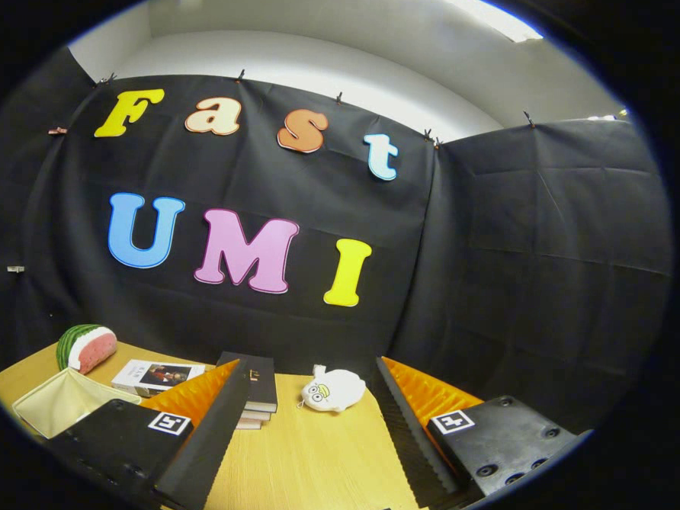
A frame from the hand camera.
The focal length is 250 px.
Depth reading at point (371, 116)? Reply in plain English. -> Its depth is about 107.4cm.
How far away does the thin booklet at pixel (156, 376) sit from the point where this was shot? Reply in plain English. -> The thin booklet at pixel (156, 376) sits about 46.5cm away.
Let me know the depth of the white plush toy at pixel (334, 390). Reply in plain English. -> That's 61.9cm.
For point (283, 417) and point (434, 333), which is farther from the camera? Reply in plain English. -> Point (434, 333), it's more distant.
